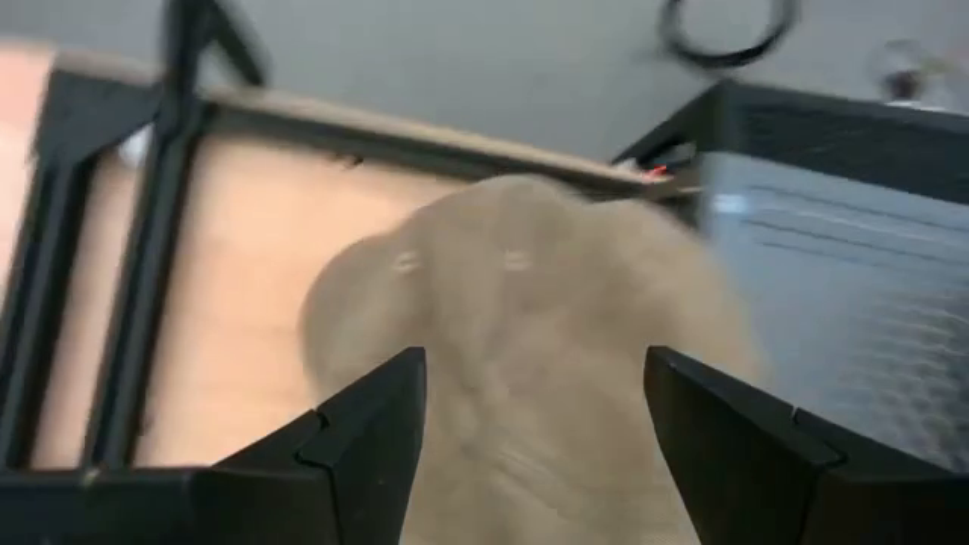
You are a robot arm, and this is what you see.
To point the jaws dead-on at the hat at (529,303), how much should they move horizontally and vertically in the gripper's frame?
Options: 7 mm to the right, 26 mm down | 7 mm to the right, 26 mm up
7 mm to the right, 26 mm down
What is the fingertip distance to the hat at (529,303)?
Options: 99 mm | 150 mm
99 mm
